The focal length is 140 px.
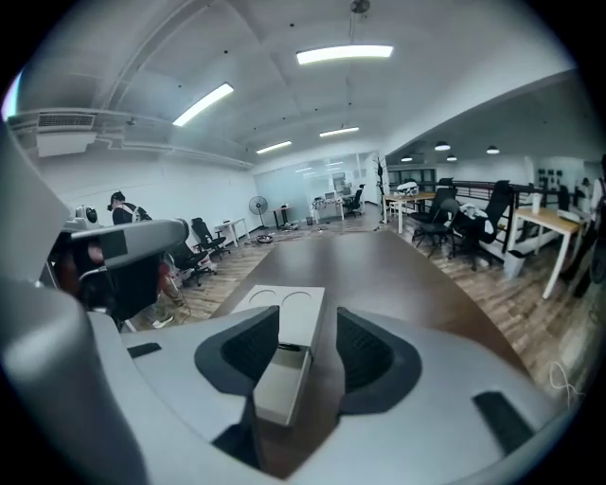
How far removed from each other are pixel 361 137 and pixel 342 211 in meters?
2.823

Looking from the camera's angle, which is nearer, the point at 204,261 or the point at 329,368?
the point at 329,368

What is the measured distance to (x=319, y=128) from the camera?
172.34 inches

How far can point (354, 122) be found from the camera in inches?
160.33

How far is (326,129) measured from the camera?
4.354 meters

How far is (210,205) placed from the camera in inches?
142.23

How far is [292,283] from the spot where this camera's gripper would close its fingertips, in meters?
0.437

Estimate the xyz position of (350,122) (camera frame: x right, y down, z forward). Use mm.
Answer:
(1616, -4182, 4101)

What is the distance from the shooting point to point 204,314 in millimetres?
1432

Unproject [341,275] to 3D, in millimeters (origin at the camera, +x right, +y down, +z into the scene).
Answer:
(136, 131, 520)

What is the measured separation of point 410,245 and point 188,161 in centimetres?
469.0

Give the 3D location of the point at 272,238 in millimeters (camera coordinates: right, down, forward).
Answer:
(-901, -58, 3836)

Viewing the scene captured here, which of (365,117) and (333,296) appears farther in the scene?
(365,117)

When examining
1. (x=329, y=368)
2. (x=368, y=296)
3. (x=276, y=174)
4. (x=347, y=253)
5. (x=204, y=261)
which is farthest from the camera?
(x=276, y=174)

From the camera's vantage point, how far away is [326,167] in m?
4.934

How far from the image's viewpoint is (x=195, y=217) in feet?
10.222

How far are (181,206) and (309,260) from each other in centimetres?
371.4

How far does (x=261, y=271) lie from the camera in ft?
2.171

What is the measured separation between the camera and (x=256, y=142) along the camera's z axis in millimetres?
4673

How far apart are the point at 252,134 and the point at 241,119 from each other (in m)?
1.022

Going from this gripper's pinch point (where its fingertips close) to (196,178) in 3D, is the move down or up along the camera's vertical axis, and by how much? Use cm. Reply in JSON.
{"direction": "up", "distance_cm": 171.3}

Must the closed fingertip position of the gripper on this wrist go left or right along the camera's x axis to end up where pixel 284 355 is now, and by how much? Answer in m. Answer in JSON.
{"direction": "left", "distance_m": 0.037}

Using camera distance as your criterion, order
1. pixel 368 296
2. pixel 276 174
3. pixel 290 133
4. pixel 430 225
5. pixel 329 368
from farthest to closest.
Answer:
pixel 276 174
pixel 290 133
pixel 430 225
pixel 368 296
pixel 329 368

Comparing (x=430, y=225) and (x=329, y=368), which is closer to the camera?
(x=329, y=368)

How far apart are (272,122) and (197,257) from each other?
4418 mm

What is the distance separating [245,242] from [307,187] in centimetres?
306.4

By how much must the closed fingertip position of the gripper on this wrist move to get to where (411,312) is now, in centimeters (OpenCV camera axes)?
(27.4, 12.7, 18.2)
